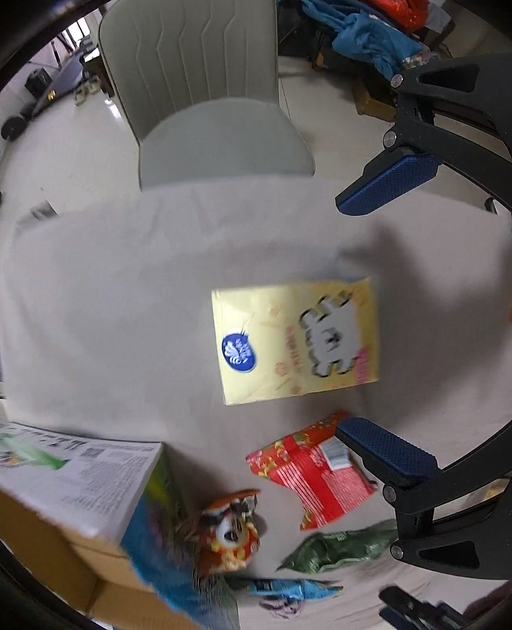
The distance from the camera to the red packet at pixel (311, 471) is 13 cm.
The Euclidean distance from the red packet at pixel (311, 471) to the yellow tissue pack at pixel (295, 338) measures 9 cm.
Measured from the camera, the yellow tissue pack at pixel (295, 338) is 14 cm away.
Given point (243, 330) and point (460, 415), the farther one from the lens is point (460, 415).
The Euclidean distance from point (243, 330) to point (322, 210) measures 10 cm.
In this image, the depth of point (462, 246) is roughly 16 cm.
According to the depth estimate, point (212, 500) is 14 cm from the camera.
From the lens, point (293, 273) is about 15 cm away.
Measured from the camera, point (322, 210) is 15 cm away.
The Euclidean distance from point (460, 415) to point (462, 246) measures 16 cm.
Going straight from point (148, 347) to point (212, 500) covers 13 cm.
